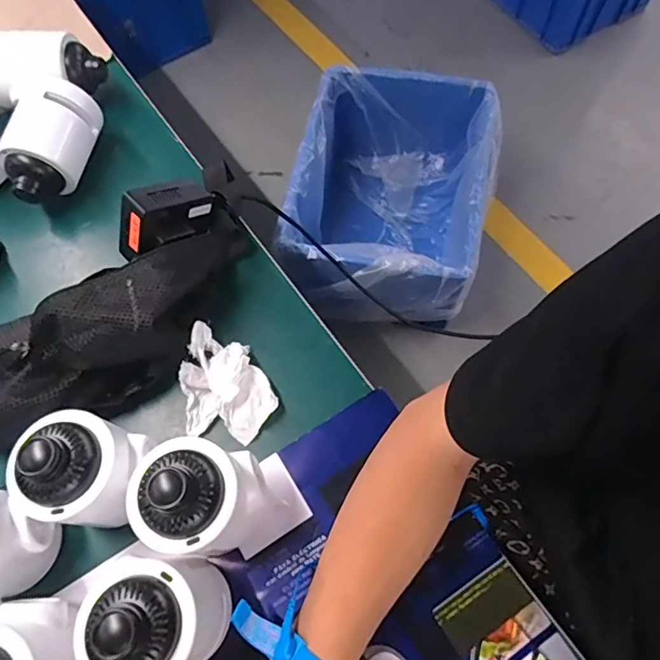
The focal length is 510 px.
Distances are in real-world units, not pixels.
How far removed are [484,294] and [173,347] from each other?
1.013 m

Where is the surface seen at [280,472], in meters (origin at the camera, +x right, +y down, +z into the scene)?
(-0.042, 0.122, 0.433)

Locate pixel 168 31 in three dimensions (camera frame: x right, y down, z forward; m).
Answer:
(-0.483, -0.892, 1.510)

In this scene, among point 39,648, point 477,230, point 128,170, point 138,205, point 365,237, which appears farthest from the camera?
point 365,237

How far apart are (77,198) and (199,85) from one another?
1.272 meters

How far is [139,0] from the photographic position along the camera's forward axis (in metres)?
1.403

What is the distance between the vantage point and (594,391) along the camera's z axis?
0.278m

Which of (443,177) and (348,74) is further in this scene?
(443,177)

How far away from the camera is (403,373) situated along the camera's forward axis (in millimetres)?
1269

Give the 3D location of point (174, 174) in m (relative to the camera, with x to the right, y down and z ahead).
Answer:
(-0.174, -0.174, 0.566)

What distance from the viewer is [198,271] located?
46.2 centimetres

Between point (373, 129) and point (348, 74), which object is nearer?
point (348, 74)

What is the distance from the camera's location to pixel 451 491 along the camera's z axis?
0.366 meters

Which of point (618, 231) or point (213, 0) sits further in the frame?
point (213, 0)

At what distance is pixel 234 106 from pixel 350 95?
1.820 feet

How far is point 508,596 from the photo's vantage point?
38.8 centimetres

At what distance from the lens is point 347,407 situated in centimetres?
45.3

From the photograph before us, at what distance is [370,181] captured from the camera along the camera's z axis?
1488 millimetres

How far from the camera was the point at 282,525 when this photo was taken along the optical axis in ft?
1.370

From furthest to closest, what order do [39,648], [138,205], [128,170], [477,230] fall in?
[477,230]
[128,170]
[138,205]
[39,648]

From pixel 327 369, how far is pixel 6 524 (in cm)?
27.1

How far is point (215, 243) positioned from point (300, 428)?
196mm

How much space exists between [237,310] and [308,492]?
0.611 feet
